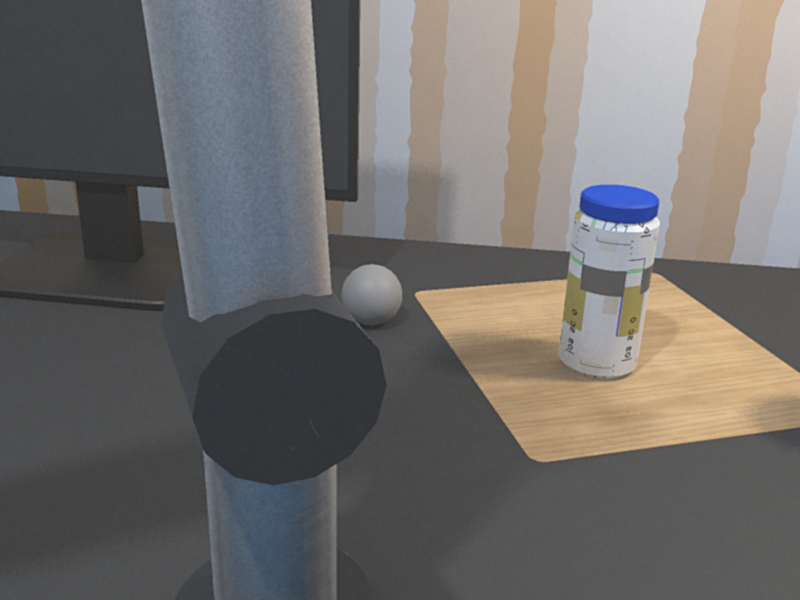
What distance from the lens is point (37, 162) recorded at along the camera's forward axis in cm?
86.4

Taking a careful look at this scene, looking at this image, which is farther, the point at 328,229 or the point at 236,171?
the point at 328,229

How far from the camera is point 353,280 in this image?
0.783m

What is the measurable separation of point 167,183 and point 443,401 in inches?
14.66

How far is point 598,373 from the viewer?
71.5 centimetres

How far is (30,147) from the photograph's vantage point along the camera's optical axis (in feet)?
2.818

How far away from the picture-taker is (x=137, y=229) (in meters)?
0.907

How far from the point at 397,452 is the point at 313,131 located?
0.340 metres

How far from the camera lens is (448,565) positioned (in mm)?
509

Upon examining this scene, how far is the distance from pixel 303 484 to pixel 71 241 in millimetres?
686

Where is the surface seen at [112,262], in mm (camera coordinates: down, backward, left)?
(-40, -906, 304)

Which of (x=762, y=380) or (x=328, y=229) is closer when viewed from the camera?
(x=762, y=380)

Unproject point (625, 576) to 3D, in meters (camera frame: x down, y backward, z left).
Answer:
(0.163, -0.505, -0.133)

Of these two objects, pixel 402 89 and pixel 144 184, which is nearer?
pixel 144 184

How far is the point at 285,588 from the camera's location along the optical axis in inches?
15.47

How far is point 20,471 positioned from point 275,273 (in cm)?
35.1

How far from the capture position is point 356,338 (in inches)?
13.38

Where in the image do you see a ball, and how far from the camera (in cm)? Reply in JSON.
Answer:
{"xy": [372, 294], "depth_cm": 77.4}
